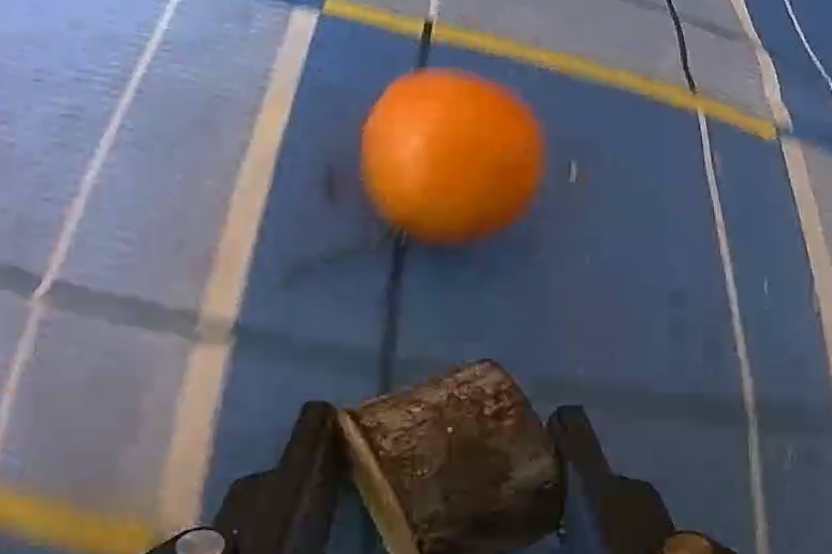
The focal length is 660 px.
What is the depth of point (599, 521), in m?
0.085
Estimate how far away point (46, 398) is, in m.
0.114
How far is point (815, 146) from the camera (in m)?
0.221
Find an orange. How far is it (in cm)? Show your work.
Location: (452, 156)
Opposite edges: (360, 156), (545, 156)
Span in the image = 545 - 360 = 185 px
Real span ≈ 4.1 cm
Distance from the camera = focal length · real span / span in the image = 660 · 4.1 / 185 = 14.6 cm
